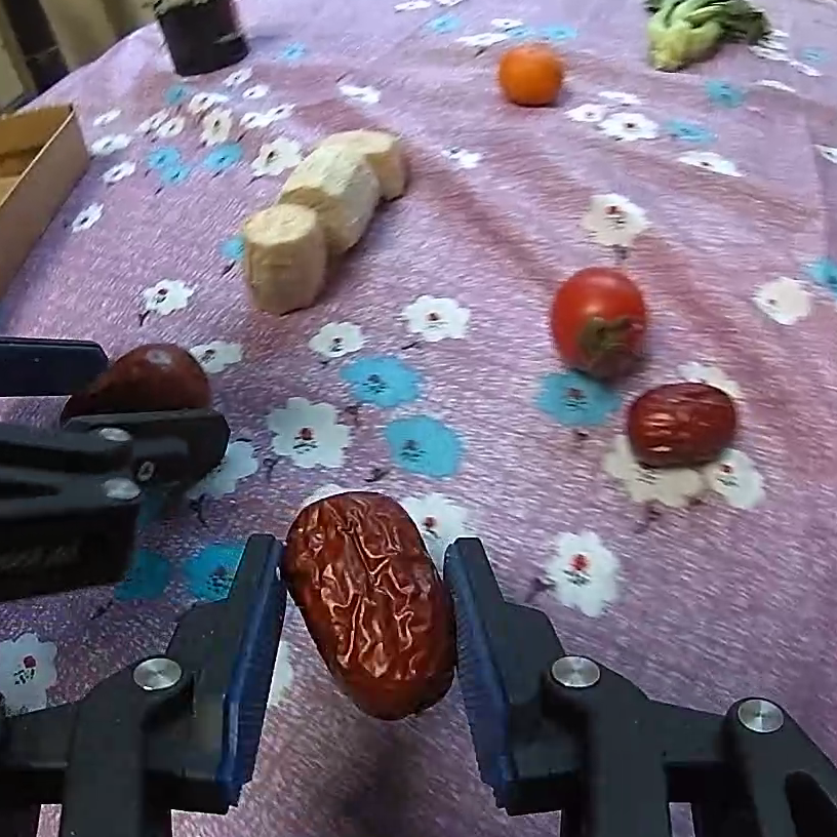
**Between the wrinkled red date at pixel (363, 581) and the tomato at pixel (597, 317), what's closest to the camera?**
wrinkled red date

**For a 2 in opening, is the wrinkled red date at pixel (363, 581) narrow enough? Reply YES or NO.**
YES

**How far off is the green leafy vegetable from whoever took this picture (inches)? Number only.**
11.7

